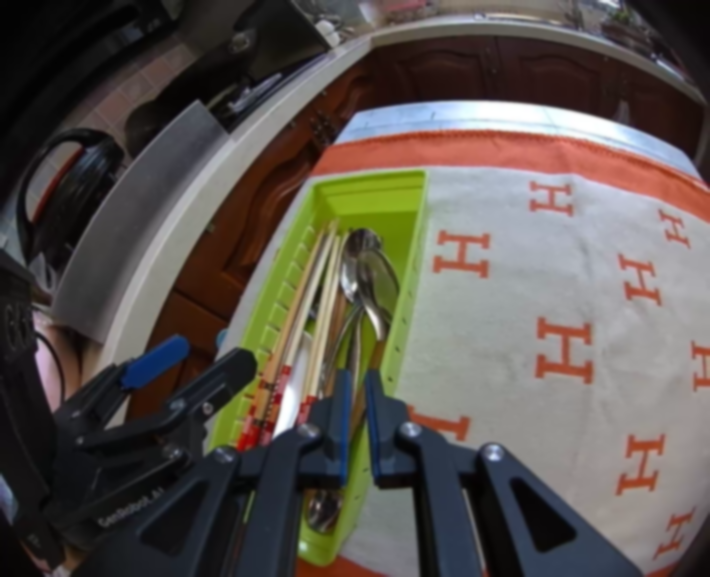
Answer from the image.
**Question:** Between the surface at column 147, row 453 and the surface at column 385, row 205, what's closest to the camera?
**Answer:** The surface at column 147, row 453

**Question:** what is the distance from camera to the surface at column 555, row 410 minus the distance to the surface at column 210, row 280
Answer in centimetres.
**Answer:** Roughly -19.7 centimetres

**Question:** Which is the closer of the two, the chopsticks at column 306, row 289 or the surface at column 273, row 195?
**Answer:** The chopsticks at column 306, row 289

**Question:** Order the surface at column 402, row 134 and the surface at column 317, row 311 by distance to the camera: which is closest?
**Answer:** The surface at column 317, row 311

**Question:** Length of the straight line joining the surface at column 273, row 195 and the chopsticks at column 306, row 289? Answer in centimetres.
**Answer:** Roughly 25.8 centimetres

